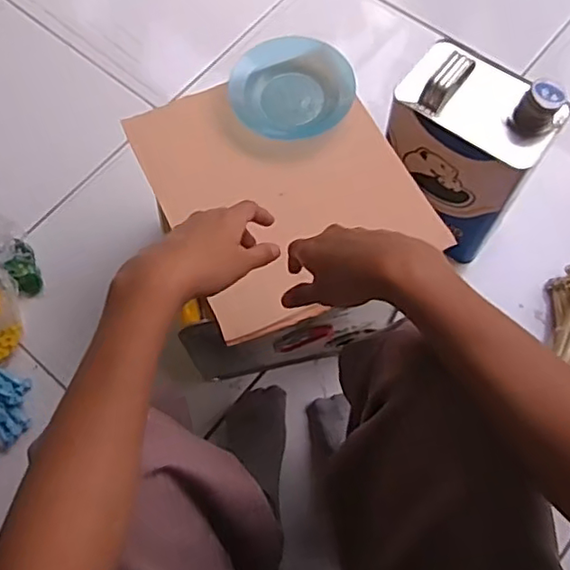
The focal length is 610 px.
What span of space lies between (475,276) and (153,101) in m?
0.65

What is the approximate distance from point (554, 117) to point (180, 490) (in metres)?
0.53

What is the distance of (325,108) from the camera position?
2.077 ft

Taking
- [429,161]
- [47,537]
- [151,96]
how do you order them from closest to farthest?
[47,537], [429,161], [151,96]

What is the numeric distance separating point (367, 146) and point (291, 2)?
0.44 m

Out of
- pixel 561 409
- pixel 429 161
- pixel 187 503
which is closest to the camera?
pixel 561 409

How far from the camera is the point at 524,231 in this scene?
1.06 meters

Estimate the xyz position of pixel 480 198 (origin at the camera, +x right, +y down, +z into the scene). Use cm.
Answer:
(21.7, -9.6, 68.8)

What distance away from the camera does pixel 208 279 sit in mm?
374

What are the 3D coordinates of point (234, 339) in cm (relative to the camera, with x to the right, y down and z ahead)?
(-4.7, 5.0, 55.5)

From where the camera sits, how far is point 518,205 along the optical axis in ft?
3.46

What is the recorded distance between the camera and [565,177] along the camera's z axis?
993 mm

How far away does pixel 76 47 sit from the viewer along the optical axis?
994 mm

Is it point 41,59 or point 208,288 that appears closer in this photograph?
point 208,288

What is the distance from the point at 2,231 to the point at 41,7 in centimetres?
45.1

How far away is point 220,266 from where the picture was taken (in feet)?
1.25

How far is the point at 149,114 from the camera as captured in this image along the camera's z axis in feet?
2.06

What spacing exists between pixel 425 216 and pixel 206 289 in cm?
30.1

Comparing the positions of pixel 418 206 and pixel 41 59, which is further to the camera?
pixel 41 59

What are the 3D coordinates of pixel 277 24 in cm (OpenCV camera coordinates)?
(-1.2, -40.9, 94.9)

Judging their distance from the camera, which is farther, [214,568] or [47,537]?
[214,568]

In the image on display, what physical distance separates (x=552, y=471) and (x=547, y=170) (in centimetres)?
77.8

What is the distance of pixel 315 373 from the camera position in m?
0.78
